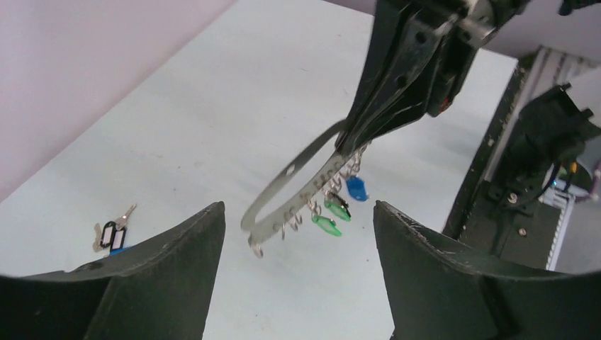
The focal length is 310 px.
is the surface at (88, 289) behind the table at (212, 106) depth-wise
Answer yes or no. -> No
